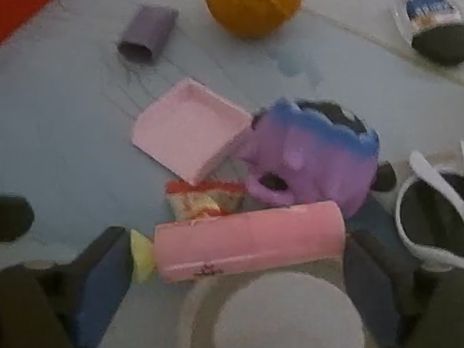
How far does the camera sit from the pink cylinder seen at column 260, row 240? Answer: About 14.0 centimetres.
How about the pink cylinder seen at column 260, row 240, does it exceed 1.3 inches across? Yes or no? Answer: No.
